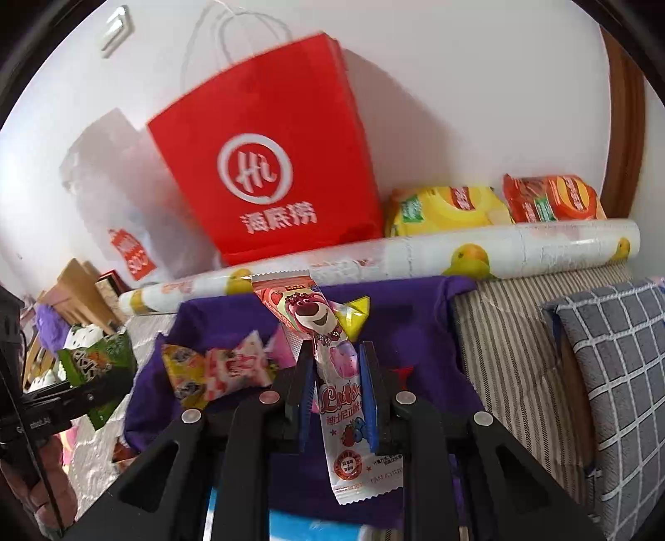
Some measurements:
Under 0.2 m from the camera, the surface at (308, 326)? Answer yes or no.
Yes
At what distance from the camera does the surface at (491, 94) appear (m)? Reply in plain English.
The distance from the camera to the surface at (491, 94) is 0.226 m.
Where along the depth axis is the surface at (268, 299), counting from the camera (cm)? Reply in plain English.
Seen from the camera, the surface at (268, 299) lies at a depth of 13.0 cm.
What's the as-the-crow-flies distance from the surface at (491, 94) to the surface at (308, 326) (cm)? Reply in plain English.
Taking depth into account, the surface at (491, 94) and the surface at (308, 326) are 36.6 cm apart.
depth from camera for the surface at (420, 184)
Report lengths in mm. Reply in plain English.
From where the picture was taken, the surface at (420, 184) is about 346 mm away.
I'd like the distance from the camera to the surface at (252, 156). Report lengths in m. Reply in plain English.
The range from the camera to the surface at (252, 156) is 0.227 m.
